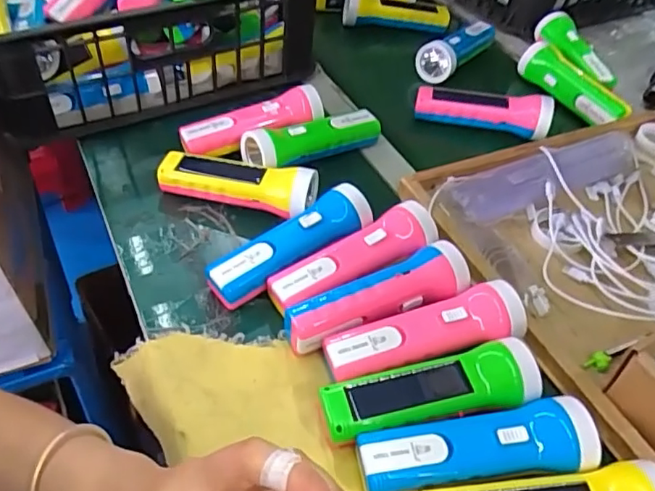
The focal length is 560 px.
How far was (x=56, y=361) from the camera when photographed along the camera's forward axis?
2.071 ft

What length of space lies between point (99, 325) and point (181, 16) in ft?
2.050

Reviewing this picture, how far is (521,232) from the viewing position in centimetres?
58.9

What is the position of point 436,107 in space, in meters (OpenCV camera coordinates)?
(0.134, -0.170, 0.704)

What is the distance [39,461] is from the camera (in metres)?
0.317

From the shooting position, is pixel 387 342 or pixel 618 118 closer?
pixel 387 342

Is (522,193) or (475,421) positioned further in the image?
(522,193)

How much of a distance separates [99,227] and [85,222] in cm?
5.8

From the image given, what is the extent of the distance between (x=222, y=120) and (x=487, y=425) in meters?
0.412

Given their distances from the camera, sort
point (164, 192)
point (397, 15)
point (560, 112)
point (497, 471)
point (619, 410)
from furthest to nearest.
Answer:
point (397, 15) → point (560, 112) → point (164, 192) → point (619, 410) → point (497, 471)

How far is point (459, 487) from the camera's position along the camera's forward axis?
384 millimetres

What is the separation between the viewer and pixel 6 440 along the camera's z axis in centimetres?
32.3

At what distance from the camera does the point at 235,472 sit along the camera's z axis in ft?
0.770

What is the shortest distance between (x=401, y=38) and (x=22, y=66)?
0.568 metres

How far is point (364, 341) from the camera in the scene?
447mm

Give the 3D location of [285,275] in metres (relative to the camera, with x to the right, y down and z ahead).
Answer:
(-0.037, 0.026, 0.488)

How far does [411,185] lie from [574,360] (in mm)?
232

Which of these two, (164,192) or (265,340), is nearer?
(265,340)

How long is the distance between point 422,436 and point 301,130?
34.8 cm

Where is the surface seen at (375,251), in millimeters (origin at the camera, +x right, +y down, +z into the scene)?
(43, 6, 511)

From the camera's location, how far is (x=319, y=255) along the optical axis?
0.504 meters

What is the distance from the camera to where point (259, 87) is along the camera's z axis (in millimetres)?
716

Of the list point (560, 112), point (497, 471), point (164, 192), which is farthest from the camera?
point (560, 112)
